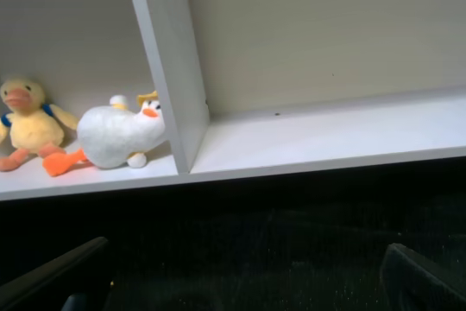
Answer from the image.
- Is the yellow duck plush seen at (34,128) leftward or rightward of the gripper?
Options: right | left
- left
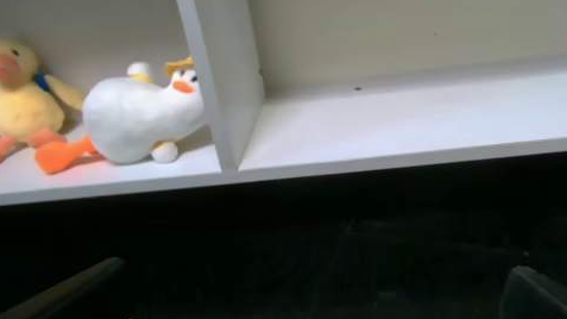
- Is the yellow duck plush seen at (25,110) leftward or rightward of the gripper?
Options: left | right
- left
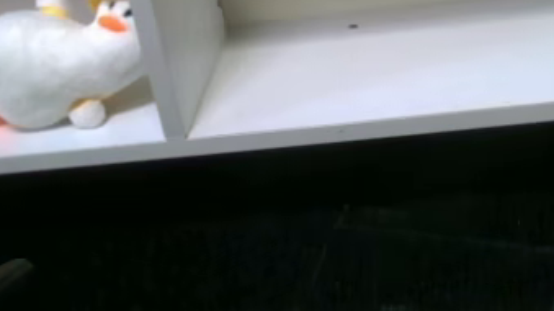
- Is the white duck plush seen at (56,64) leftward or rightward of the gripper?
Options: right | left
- left
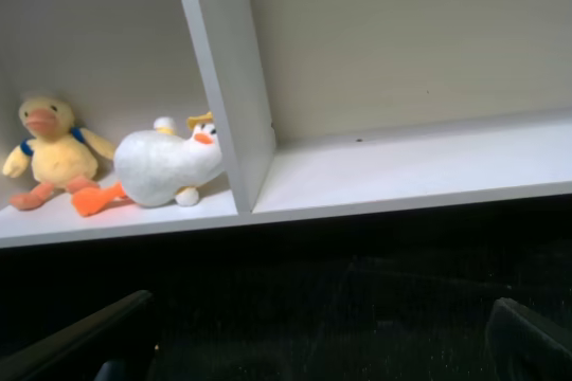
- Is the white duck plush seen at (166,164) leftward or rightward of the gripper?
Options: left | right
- left
